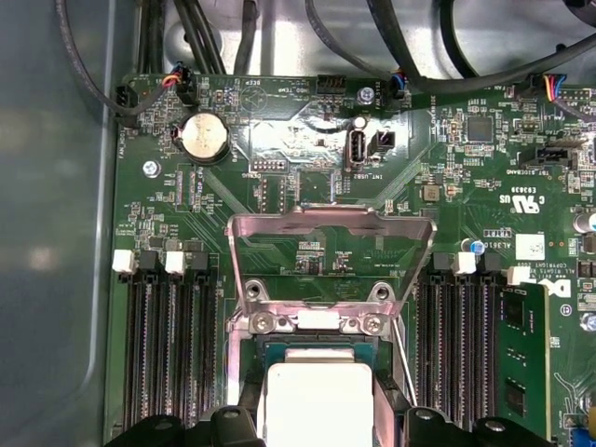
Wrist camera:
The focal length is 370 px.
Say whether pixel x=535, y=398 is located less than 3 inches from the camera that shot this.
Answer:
no
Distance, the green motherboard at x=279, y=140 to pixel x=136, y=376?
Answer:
4.7 inches
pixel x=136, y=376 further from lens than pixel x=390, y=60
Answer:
no
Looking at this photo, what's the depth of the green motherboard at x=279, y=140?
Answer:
6.5 inches
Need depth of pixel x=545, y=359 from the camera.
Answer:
5.0 inches
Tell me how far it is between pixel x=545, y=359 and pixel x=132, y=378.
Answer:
6.3 inches
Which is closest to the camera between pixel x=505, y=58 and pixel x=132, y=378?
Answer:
pixel x=132, y=378
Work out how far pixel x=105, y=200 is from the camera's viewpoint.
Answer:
6.2 inches
